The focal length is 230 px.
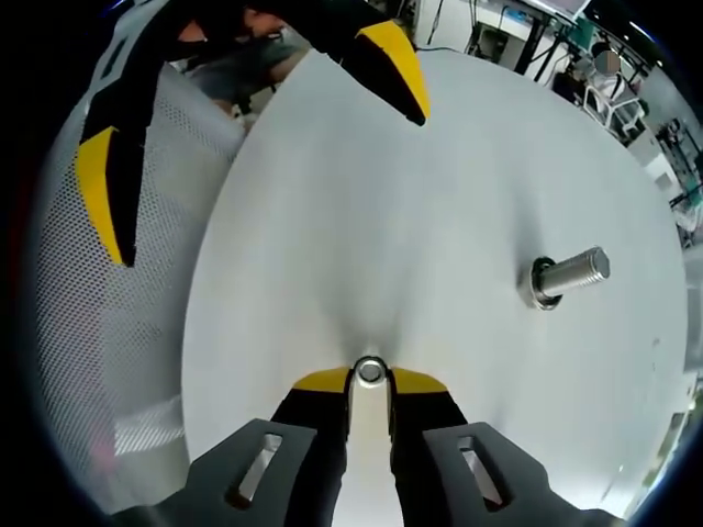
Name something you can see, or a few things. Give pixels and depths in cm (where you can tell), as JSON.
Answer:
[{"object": "bolt", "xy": [566, 276]}, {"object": "metal washer", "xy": [370, 370], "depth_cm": 12.4}]

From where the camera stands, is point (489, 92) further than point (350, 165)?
Yes

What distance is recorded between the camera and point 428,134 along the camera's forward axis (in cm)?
17.1

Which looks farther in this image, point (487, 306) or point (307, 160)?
point (307, 160)

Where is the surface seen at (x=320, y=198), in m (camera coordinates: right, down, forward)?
(-0.027, -0.048, 0.155)

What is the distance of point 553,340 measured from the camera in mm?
124

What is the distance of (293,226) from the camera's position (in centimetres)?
15.0

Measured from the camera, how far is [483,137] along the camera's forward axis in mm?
171

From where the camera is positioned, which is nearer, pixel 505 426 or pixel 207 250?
pixel 505 426

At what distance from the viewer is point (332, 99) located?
0.187m

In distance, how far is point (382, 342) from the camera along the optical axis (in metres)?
0.129

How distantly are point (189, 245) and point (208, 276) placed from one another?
40mm

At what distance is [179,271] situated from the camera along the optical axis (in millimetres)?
148

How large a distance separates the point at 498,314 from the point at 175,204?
0.822ft

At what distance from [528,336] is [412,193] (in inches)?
5.17

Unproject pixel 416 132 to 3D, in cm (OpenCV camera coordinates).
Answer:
(4.9, -11.6, 17.1)

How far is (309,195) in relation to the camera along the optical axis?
0.512 ft

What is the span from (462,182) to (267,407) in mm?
208
